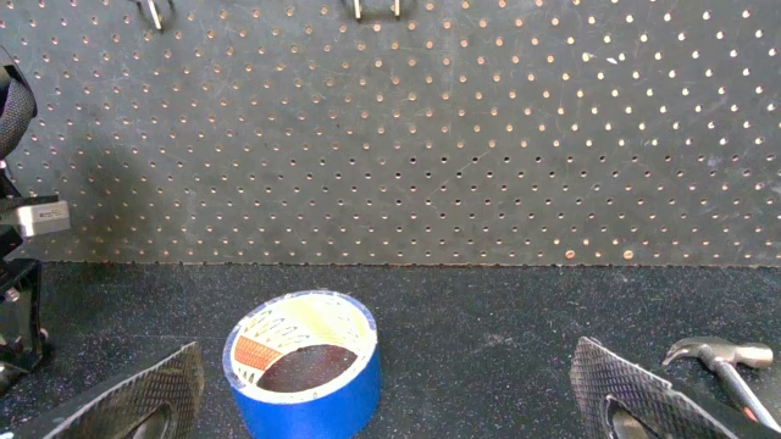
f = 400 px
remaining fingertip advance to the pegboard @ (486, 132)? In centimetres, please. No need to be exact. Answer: 24 cm
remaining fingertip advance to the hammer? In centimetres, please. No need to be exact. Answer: 12 cm
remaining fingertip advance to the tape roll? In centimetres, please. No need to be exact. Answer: 14 cm
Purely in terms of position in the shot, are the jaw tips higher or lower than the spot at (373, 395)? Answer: higher
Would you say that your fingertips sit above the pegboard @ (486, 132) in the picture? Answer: no
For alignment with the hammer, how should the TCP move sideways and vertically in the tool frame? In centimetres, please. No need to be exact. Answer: 21 cm to the right, 12 cm down
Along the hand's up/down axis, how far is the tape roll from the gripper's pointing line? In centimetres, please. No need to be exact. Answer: 15 cm down
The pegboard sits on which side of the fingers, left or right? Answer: right
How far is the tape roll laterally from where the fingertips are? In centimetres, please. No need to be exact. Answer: 7 cm to the left
